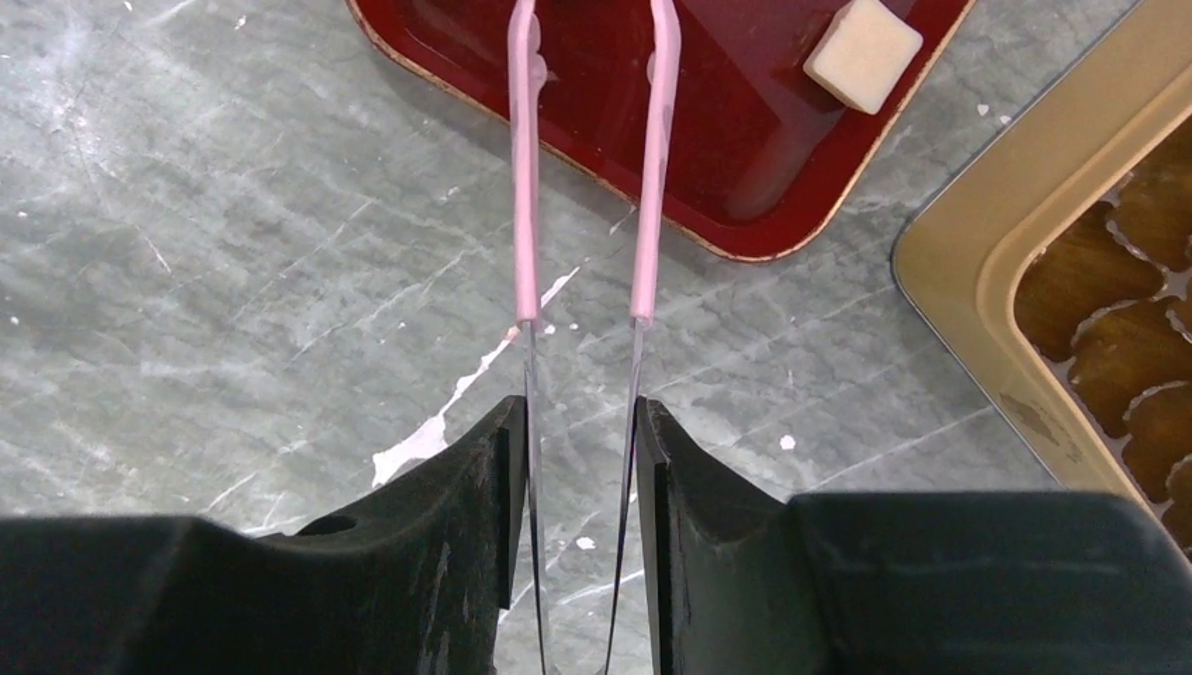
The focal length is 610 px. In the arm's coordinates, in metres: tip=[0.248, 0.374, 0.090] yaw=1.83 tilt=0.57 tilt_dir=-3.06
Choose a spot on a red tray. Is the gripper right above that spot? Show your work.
Red tray: at (772, 146)
Where the gripper would land: (568, 320)
Offset right in the picture ≈ 0.072 m
Offset up in the picture ≈ 0.062 m
Picture right, in the arm's axes = (cos(yaw), sin(yaw)) = (cos(1.83), sin(1.83)) = (-0.256, 0.967)
Picture up, in the arm's axes = (-sin(yaw), cos(yaw)) = (-0.967, -0.256)
Move = offset right · picture right + offset up · picture up = 0.072 · (-0.256, 0.967) + 0.062 · (-0.967, -0.256) = (-0.078, 0.054) m
New position = tip + move = (0.248, 0.374) + (-0.078, 0.054) = (0.170, 0.428) m
Length of the move = √((-0.078)² + 0.054²) = 0.095 m
Lined up (within 0.02 m)? 0.095 ≥ 0.02, so no
